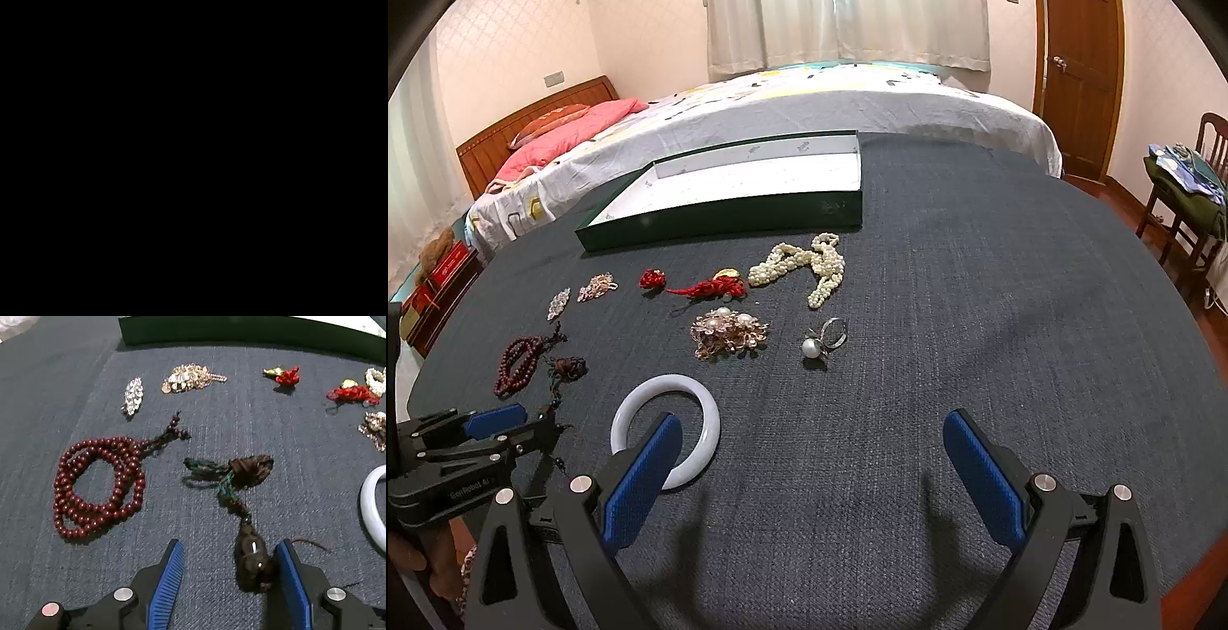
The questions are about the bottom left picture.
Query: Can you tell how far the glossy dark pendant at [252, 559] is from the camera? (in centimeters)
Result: 11.4 cm.
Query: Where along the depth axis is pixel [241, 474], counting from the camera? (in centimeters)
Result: 14.3 cm.
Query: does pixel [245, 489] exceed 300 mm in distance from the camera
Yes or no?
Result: No.
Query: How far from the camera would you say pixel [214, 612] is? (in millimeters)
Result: 110 mm.
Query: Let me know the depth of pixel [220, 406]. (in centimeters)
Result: 18.3 cm.
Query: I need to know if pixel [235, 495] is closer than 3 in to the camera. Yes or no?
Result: No.
